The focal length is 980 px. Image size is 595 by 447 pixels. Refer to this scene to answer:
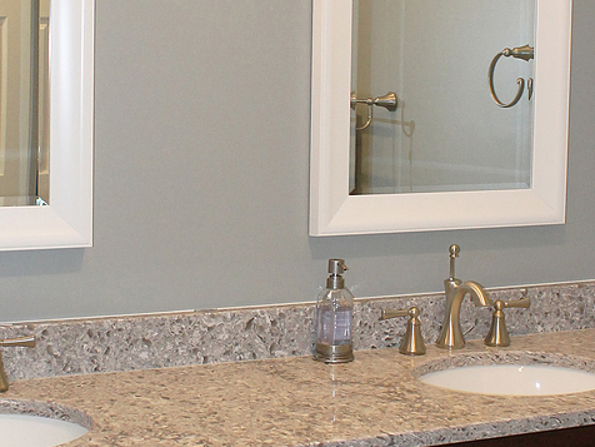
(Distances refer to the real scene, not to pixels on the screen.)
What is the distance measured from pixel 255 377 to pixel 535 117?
84 centimetres

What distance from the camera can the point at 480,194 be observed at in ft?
6.70

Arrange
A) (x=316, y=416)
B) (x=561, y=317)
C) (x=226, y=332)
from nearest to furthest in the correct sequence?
1. (x=316, y=416)
2. (x=226, y=332)
3. (x=561, y=317)

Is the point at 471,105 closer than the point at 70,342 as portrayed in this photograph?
No

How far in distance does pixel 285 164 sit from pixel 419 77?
337 millimetres

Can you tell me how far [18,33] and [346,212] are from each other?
70 cm

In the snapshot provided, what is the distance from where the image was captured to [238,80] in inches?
71.4

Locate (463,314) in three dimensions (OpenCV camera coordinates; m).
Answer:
(0.34, 0.19, 2.03)

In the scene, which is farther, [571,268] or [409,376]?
[571,268]

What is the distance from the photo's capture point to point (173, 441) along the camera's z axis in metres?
1.38

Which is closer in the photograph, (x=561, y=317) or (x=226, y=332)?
(x=226, y=332)

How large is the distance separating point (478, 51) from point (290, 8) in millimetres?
429

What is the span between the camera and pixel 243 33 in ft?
5.93

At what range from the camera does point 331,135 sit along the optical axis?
1868 mm

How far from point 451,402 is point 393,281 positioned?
16.8 inches

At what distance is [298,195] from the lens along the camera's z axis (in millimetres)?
1888

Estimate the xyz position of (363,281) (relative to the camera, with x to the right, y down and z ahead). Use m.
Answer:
(0.13, 0.12, 1.97)

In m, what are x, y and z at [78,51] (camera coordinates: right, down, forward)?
(-0.38, -0.29, 1.66)

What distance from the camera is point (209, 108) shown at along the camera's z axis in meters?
1.79

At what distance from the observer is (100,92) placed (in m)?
1.70

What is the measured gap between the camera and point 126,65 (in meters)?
1.72

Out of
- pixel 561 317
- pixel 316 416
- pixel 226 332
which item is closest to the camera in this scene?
pixel 316 416

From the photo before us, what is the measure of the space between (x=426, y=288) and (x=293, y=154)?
411mm
